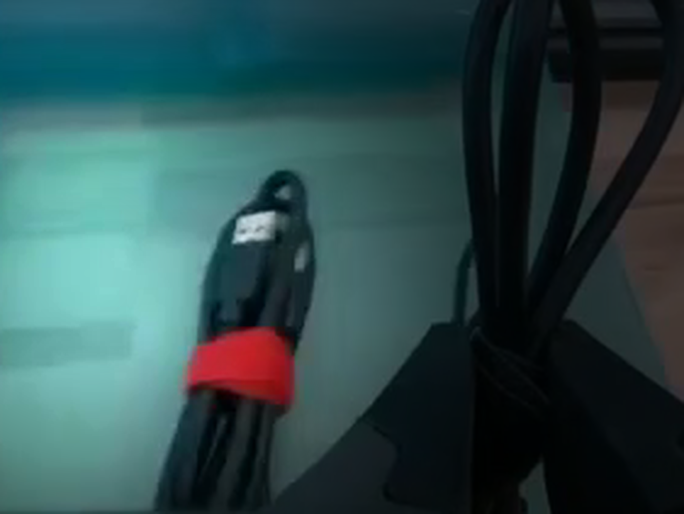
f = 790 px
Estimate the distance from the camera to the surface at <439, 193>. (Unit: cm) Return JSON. {"result_cm": 29.1}
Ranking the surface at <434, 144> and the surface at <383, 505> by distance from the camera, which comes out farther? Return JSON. {"result": "surface at <434, 144>"}
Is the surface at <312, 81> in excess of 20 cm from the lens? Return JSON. {"result": true}
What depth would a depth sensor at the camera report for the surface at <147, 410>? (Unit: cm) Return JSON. {"result_cm": 24.6}
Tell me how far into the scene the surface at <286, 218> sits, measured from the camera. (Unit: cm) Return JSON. {"result_cm": 26.0}
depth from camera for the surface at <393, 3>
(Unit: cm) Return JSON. {"result_cm": 27.2}
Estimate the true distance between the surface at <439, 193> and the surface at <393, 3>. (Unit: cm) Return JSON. {"result_cm": 7.0}
